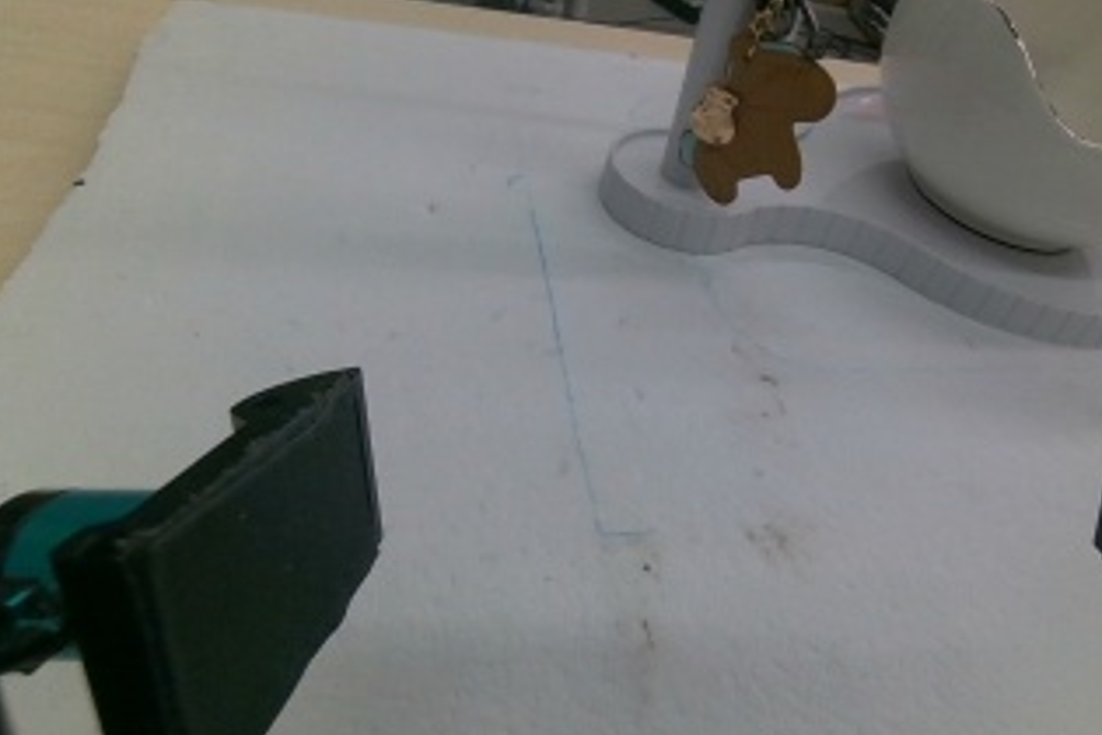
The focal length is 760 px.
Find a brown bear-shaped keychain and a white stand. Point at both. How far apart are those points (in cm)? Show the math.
Brown bear-shaped keychain: at (778, 92), depth ~ 22.6 cm
White stand: at (1089, 299), depth ~ 27.9 cm
Difference across the image ~ 13.6 cm
Depth difference = 27.9 - 22.6 = 5.3 cm
Total distance = sqrt(difference across the image**2 + depth difference**2) = sqrt(13.6**2 + 5.3**2) = 14.6 cm
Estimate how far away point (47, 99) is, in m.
0.270
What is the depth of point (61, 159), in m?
0.250
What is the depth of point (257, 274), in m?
0.209
